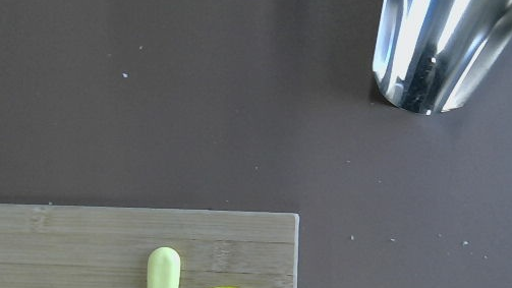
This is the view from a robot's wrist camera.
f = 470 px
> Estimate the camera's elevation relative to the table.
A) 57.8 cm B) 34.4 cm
B
